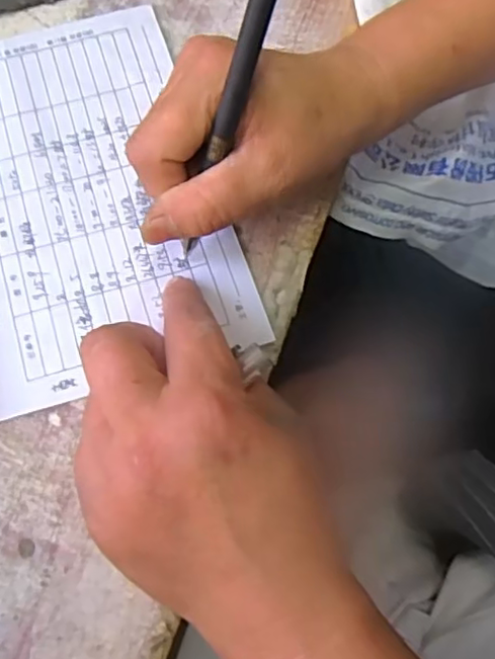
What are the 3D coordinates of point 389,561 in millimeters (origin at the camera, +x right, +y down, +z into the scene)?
(74, 127, 373)

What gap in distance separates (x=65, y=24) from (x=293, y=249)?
6.57 inches

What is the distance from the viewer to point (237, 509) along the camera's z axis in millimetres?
197

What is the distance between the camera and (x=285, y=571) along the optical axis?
0.200 m

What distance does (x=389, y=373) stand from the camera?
1.890 ft

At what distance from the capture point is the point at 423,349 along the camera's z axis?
1.896ft

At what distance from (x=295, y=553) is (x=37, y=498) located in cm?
10.2

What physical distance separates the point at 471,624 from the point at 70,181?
27.9 centimetres

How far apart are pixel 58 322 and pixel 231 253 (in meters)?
0.081

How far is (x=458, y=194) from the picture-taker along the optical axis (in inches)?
13.07

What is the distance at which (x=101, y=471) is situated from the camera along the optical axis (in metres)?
0.204

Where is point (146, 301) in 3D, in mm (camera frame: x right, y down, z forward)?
(-45, -13, 263)

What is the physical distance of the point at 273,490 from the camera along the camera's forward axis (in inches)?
7.89

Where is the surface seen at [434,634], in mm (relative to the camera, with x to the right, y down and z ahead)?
(82, 140, 317)

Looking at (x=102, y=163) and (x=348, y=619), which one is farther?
(x=102, y=163)

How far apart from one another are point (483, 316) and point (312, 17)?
33.7 centimetres

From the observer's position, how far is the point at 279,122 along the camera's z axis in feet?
0.745

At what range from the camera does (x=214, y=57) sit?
0.711 feet

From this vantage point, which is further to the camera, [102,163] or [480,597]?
[480,597]

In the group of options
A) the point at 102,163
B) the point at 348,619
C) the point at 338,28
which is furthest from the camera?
the point at 338,28

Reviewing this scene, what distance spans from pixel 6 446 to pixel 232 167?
141 millimetres

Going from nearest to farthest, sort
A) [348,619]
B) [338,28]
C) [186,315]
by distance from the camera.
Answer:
1. [348,619]
2. [186,315]
3. [338,28]

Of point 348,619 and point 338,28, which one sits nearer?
point 348,619
